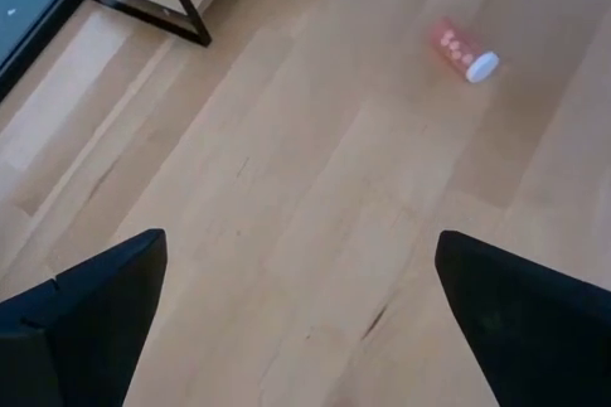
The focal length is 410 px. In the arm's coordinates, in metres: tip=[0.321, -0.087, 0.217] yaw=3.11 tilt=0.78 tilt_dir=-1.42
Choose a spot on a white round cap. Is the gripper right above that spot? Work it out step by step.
White round cap: at (484, 64)
Spot straight below the gripper: (329, 327)
Offset right in the image ≈ 0.149 m
Offset up in the image ≈ 0.214 m
Image right, in the arm's axes = (cos(yaw), sin(yaw)) = (cos(3.11), sin(3.11)) = (-1.000, 0.032)
Image up, in the arm's axes = (-sin(yaw), cos(yaw)) = (-0.032, -1.000)
Move = offset right × image right + offset up × image up = 0.149 × (-1.000, 0.032) + 0.214 × (-0.032, -1.000) = (-0.156, -0.209) m
Goal = tip + move = (0.321, -0.087) + (-0.156, -0.209) = (0.165, -0.296) m
Length of the move = √((-0.156)² + (-0.209)²) = 0.261 m
Lined up (within 0.02 m)? 0.261 ≥ 0.02, so no
